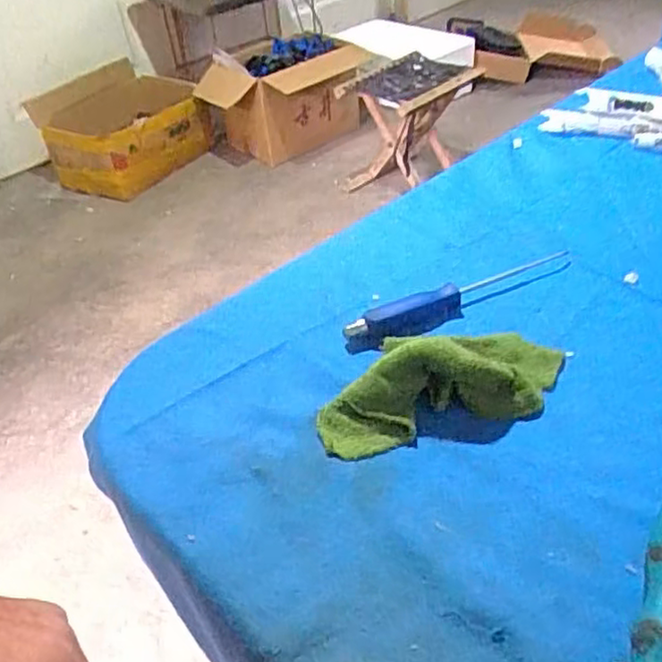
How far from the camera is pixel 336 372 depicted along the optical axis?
1.535 ft

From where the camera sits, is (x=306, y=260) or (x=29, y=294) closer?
(x=306, y=260)

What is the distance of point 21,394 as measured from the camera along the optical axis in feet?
4.648

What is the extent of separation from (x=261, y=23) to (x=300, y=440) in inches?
83.26

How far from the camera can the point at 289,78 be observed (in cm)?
194.8

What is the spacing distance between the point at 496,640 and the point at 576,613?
42 mm

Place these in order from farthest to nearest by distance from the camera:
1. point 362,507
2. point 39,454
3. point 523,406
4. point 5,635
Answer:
point 39,454 → point 523,406 → point 362,507 → point 5,635

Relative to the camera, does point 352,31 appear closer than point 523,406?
No

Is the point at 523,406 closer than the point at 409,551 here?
No

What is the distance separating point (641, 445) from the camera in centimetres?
39.7

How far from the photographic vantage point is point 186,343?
504 millimetres

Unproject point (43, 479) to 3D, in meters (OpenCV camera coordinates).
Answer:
(-0.541, 0.280, 1.269)

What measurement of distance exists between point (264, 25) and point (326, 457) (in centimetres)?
216.3

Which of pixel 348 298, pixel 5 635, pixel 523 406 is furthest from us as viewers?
pixel 348 298

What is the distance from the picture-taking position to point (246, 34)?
2.277m

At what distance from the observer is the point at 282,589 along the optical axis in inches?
13.59

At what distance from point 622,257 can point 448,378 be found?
0.218 metres

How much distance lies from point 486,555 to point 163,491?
0.616 ft

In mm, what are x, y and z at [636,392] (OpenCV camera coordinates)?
(194, 39, 429)

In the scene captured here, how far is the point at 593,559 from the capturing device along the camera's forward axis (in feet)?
1.126

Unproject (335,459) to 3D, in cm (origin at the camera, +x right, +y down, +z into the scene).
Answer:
(0.3, 7.7, 40.5)

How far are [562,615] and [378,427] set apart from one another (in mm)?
145

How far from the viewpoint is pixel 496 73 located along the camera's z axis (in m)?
2.433
